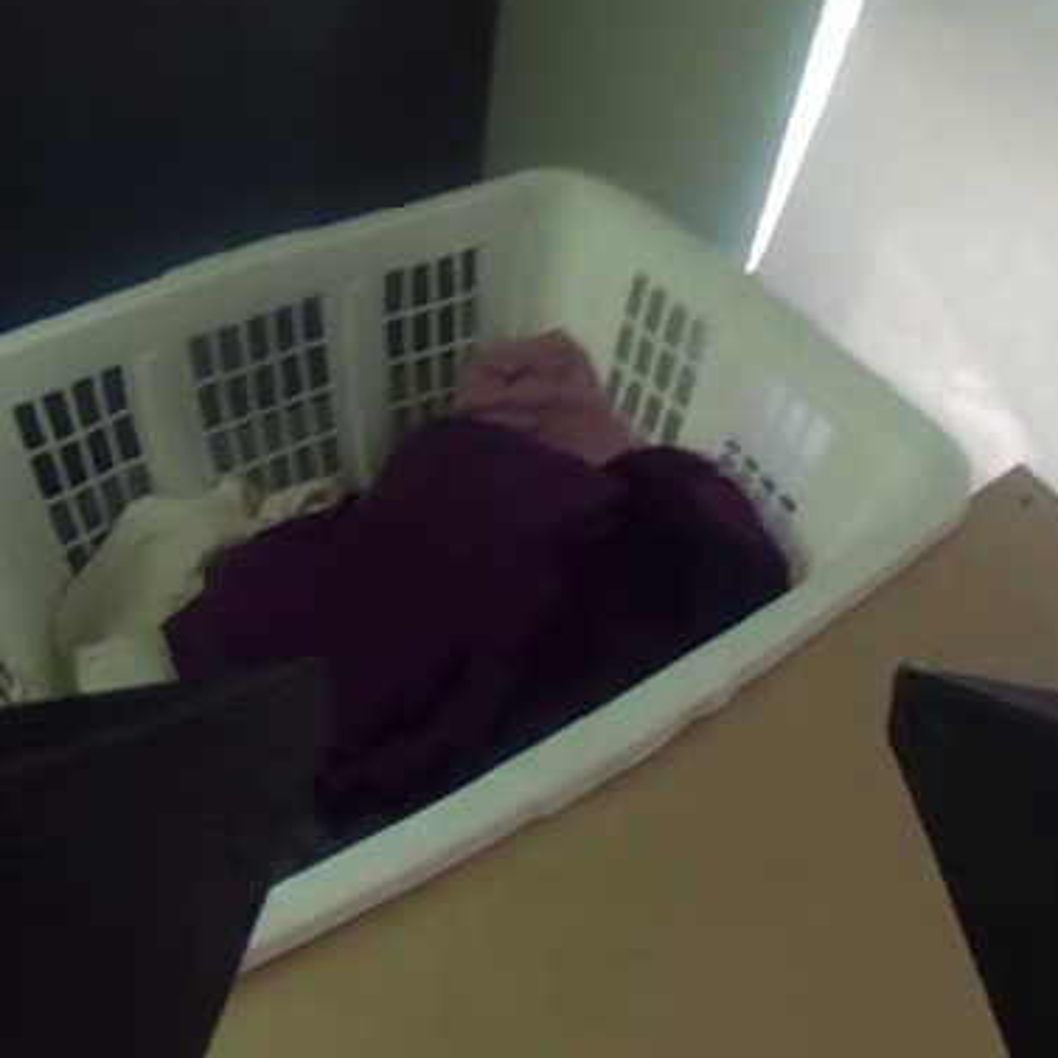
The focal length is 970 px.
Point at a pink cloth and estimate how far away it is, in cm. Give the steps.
Position in the image: (543, 388)
Opposite edges: (470, 357), (621, 416)
Size in pixels = √((621 - 470)² + (416 - 357)²) = 162 px
Real size ≈ 12.6 cm
Distance = focal length · real size / size in pixels = 970 · 12.6 / 162 = 75.4 cm
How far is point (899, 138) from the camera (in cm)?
79.5
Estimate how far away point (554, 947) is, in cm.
32.5
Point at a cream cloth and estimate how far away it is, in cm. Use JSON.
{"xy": [147, 582], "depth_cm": 58.9}
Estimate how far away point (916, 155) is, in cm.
78.9
